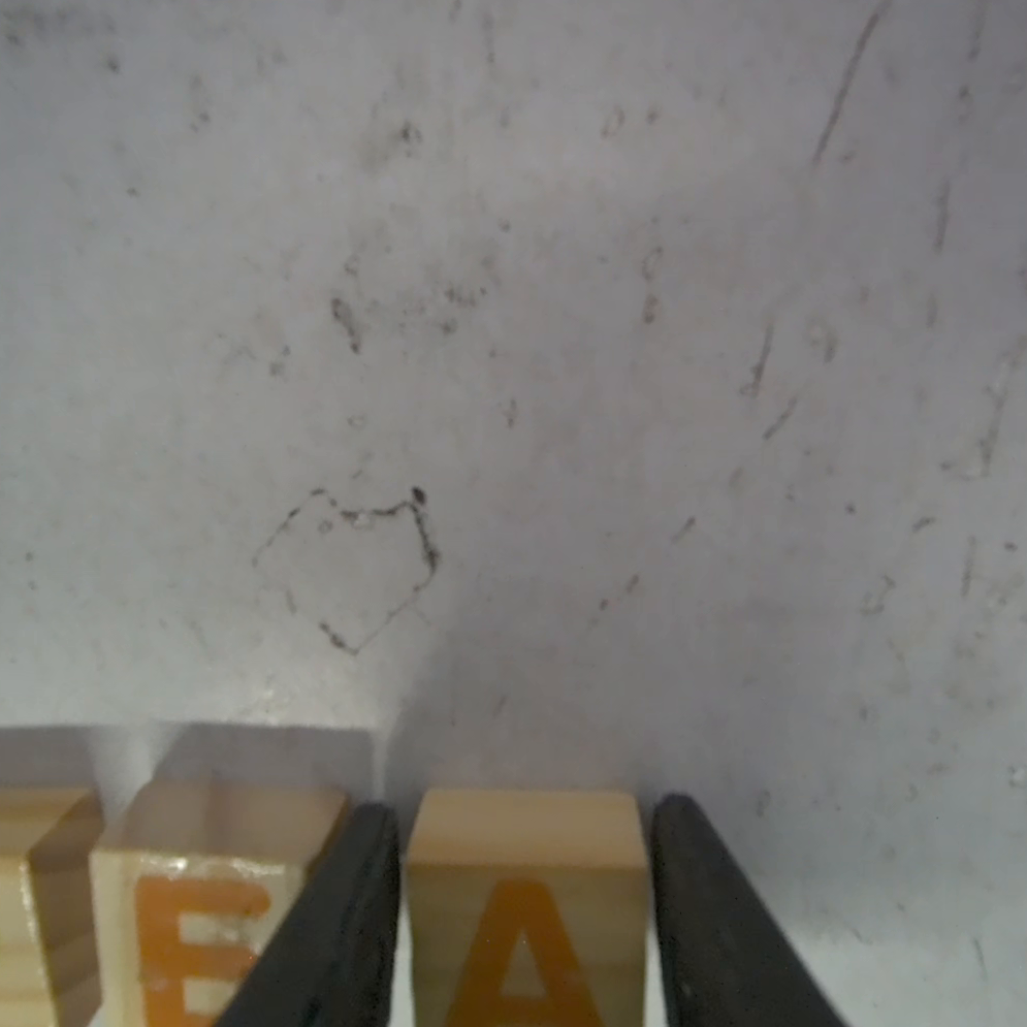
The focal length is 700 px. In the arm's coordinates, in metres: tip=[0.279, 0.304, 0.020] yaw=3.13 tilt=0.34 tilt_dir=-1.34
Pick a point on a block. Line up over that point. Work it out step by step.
Block: at (525, 927)
Going straight down, the gripper lands at: (521, 842)
Gap right in the image ≈ 0.002 m
Gap up in the image ≈ -0.003 m
Image right, in the arm's axes = (cos(yaw), sin(yaw)) = (cos(3.13), sin(3.13)) = (-1.000, 0.012)
Image up, in the arm's axes = (-sin(yaw), cos(yaw)) = (-0.012, -1.000)
Move = gap right · image right + gap up · image up = 0.002 · (-1.000, 0.012) + (-0.003) · (-0.012, -1.000) = (-0.002, 0.003) m
Target = tip + move = (0.279, 0.304) + (-0.002, 0.003) = (0.277, 0.307) m
Distance to move = √((-0.002)² + 0.003²) = 0.004 m
Already lined up (within 0.02 m)? 0.004 < 0.02, so yes
